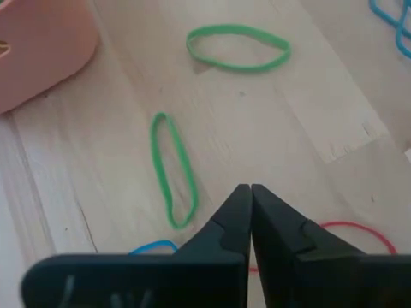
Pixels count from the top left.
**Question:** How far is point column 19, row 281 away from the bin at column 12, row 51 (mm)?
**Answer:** Best guess: 149 millimeters.

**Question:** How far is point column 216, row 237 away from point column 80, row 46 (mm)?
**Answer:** Best guess: 185 millimeters.

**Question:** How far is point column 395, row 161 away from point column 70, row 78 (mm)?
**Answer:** Best guess: 239 millimeters.

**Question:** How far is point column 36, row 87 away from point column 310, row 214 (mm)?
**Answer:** Best guess: 208 millimeters.

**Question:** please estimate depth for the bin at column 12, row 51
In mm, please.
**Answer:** Its depth is about 166 millimeters.

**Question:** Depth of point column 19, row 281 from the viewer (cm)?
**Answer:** I'd say 20 centimeters.

